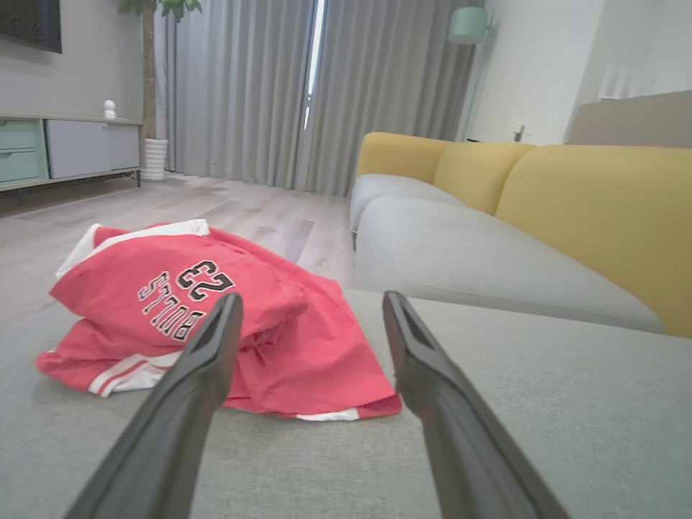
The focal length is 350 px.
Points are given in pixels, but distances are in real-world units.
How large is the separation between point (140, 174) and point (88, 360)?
3092 millimetres

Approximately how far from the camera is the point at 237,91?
3434 millimetres

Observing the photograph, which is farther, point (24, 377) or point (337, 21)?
point (337, 21)

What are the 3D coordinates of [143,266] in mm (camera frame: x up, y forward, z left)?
(-5, 249, 151)

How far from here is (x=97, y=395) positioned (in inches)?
8.97

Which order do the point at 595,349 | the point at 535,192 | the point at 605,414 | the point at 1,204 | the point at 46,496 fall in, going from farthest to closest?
the point at 1,204 → the point at 535,192 → the point at 595,349 → the point at 605,414 → the point at 46,496

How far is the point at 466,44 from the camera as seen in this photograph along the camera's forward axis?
10.090 feet

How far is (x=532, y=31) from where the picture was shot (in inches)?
90.99

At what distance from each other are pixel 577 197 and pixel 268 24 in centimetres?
325.0

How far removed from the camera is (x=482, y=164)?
189.9cm

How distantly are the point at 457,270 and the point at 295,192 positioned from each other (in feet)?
9.588

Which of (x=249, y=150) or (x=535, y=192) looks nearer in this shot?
(x=535, y=192)

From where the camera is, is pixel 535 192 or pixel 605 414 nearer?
pixel 605 414

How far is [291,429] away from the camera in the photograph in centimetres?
23.1

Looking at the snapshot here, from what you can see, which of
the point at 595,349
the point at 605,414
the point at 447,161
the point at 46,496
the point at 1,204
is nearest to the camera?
the point at 46,496

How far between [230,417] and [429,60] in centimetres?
379.7

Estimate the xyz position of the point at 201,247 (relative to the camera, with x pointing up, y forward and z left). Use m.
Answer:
(0.010, 0.282, 0.120)

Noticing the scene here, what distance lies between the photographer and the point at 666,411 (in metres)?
0.317

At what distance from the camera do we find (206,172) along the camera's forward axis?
3.647 meters

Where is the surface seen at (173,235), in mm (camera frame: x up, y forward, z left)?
(21, 288, 147)

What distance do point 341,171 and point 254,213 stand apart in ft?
4.908

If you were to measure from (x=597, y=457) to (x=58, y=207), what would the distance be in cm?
246.9

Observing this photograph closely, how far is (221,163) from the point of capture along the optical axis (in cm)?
362.4
